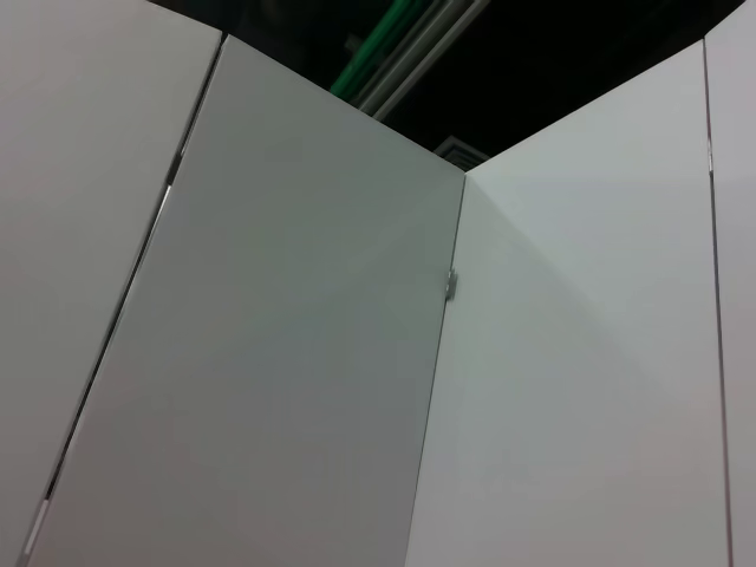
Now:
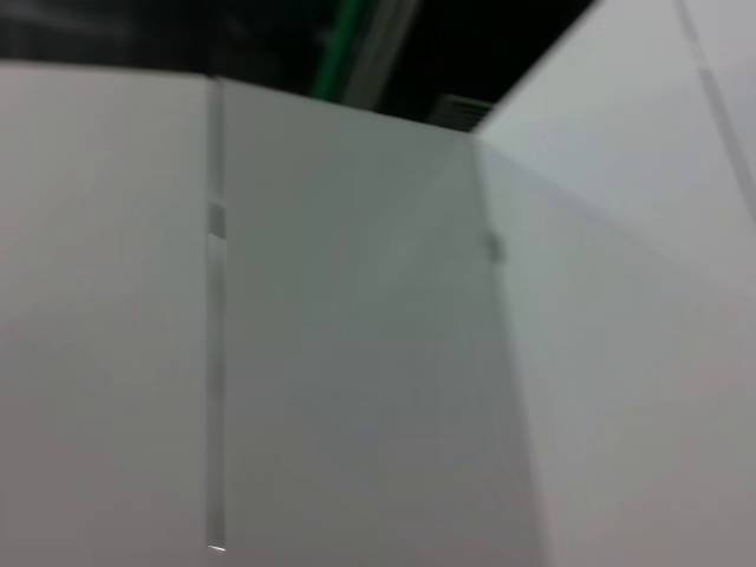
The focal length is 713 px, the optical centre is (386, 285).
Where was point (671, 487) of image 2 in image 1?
out of view
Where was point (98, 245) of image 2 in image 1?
[42, 155]
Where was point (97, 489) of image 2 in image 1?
out of view
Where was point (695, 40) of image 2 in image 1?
[710, 140]
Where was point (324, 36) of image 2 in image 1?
[355, 45]
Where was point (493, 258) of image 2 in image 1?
[448, 295]
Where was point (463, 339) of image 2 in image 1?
[393, 371]
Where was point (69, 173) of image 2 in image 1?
[36, 72]
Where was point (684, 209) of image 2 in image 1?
[651, 304]
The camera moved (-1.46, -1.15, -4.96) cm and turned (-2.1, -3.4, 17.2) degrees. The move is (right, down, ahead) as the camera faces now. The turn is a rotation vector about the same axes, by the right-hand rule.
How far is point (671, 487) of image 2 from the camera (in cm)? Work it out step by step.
Match in image 1: out of view, so can't triangulate
Depth ≈ 71.0 cm
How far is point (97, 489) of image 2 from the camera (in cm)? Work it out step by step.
Match in image 1: out of view, so can't triangulate
Depth ≈ 73.3 cm
